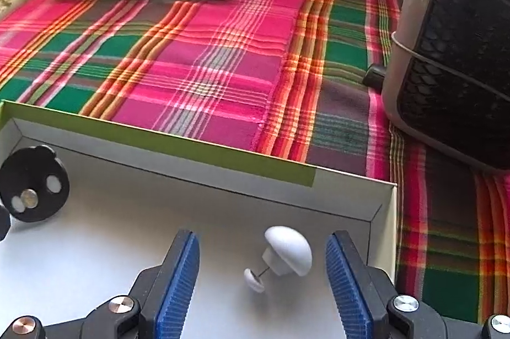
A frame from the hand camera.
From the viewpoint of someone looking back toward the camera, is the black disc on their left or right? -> right
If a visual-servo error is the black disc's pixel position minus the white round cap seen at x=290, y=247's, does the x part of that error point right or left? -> left
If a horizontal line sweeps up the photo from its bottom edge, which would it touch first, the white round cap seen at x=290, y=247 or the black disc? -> the white round cap
